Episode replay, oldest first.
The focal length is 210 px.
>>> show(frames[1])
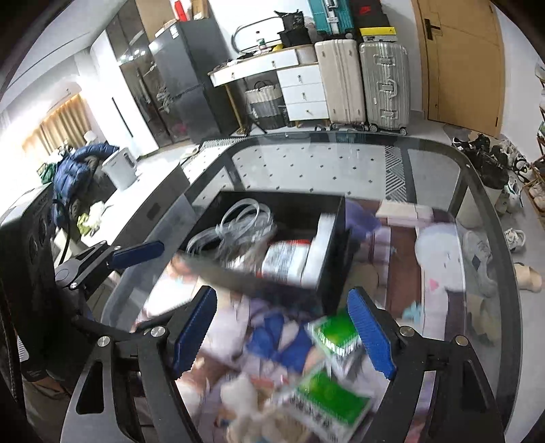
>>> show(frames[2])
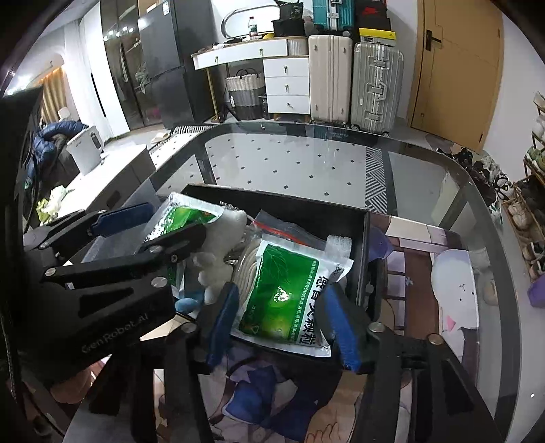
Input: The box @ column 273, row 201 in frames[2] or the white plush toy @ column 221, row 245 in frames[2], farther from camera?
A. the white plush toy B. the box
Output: B. the box
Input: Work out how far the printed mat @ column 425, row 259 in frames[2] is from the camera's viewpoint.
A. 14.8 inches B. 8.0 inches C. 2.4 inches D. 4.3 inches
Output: B. 8.0 inches
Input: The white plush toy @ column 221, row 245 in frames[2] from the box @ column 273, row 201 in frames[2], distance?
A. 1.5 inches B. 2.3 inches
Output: B. 2.3 inches
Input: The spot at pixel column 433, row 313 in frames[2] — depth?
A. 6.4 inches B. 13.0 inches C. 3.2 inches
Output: A. 6.4 inches
